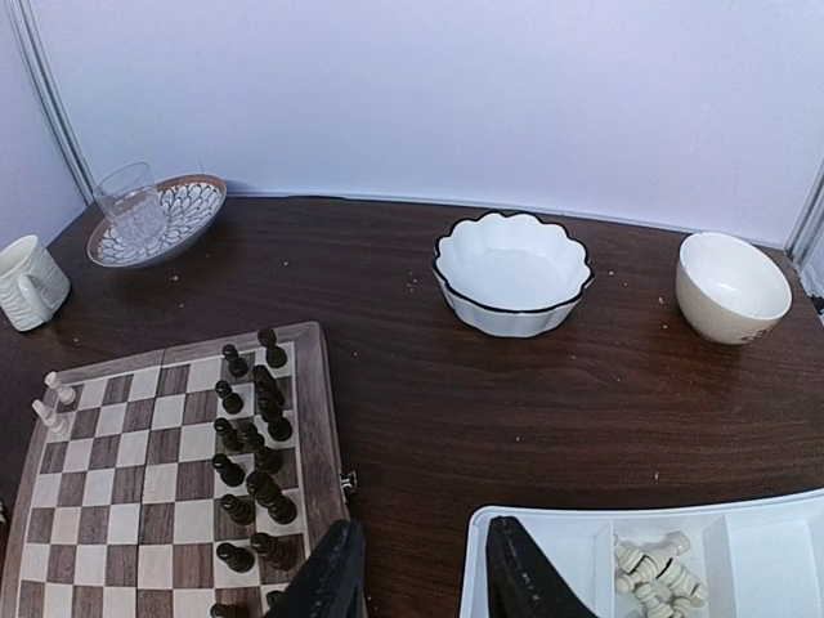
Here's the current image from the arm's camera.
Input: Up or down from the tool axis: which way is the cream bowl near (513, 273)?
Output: Down
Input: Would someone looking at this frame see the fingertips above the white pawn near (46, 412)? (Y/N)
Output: N
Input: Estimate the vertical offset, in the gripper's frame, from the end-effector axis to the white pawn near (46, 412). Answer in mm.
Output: 96 millimeters down
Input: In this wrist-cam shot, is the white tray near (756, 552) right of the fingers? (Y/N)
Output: Y
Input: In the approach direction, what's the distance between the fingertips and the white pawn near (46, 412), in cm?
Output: About 14 centimeters
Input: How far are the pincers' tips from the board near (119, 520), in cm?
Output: About 27 centimeters
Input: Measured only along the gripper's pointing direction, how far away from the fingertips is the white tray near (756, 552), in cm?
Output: About 6 centimeters
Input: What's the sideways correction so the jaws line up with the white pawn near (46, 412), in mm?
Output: 304 millimeters left
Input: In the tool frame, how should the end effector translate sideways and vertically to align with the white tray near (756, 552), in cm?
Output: 23 centimeters right and 15 centimeters down
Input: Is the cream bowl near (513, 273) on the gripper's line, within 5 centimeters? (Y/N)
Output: N
